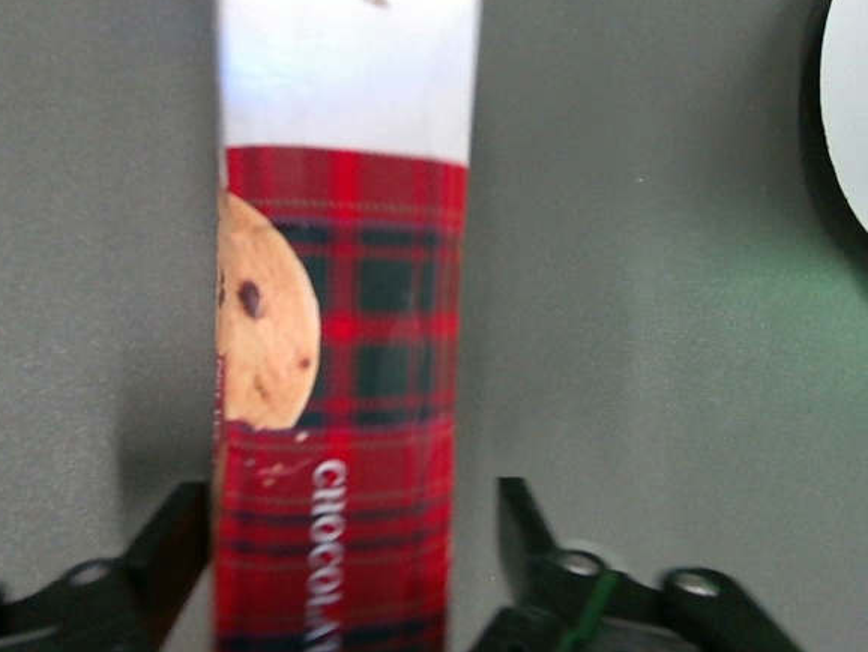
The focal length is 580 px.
Please say distance from gripper finger tip until the cookie box at (343, 428). Answer in centimetres. A rough figure will do. Write numbers in words.
Answer:
Six centimetres
